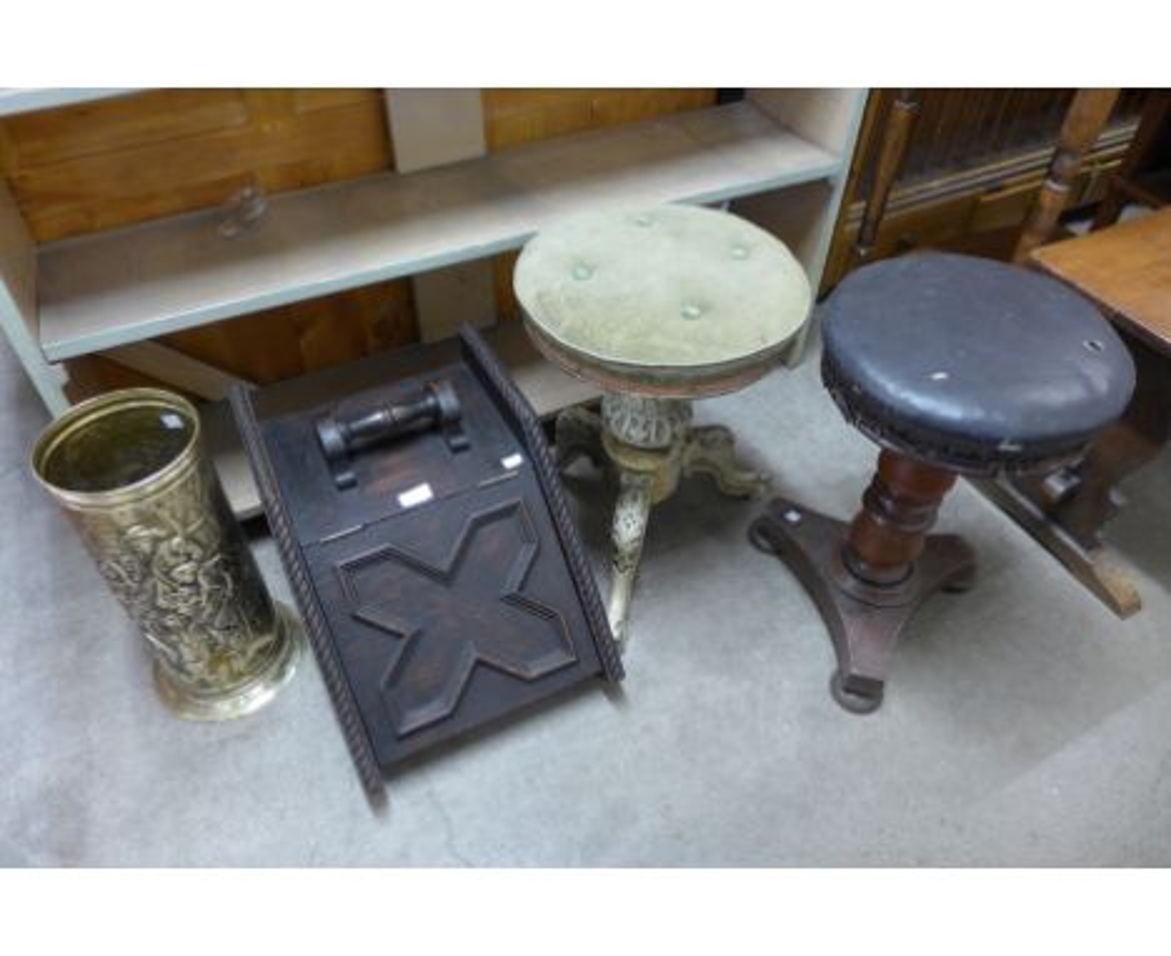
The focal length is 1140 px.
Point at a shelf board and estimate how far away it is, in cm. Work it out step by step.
Pixel: (399, 223)
Edges: (38, 299), (834, 156)
Apparent span = √((834 - 38)² + (299 - 156)²) = 809 px
True span ≈ 102.4 cm
Depth = focal length · true span / apparent span = 1140 · 102.4 / 809 = 144.3 cm
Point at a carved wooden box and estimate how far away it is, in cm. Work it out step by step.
Pixel: (429, 559)
Edges: (369, 389), (489, 719)
Apparent span = √((489 - 369)² + (719 - 389)²) = 351 px
True span ≈ 41.3 cm
Depth = focal length · true span / apparent span = 1140 · 41.3 / 351 = 134.1 cm
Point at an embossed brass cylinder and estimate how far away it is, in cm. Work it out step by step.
Pixel: (171, 549)
Edges: (88, 401), (256, 709)
Apparent span = √((256 - 88)² + (709 - 401)²) = 351 px
True span ≈ 39.3 cm
Depth = focal length · true span / apparent span = 1140 · 39.3 / 351 = 127.6 cm
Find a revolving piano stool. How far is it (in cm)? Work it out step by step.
Pixel: (937, 429)
Edges: (831, 689), (1027, 274)
Apparent span = √((1027 - 831)² + (689 - 274)²) = 459 px
True span ≈ 48.7 cm
Depth = focal length · true span / apparent span = 1140 · 48.7 / 459 = 121.0 cm
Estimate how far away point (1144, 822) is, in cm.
133.9
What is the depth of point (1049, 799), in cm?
135.7
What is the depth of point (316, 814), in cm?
132.7
